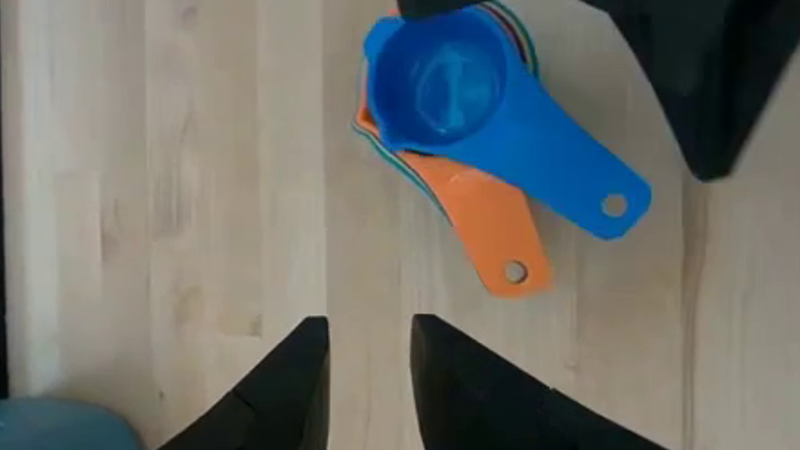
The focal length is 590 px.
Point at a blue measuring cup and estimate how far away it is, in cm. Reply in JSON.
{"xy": [465, 109], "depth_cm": 27.1}
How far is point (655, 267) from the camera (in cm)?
28.0
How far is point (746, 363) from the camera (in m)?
0.264
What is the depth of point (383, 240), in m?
0.342
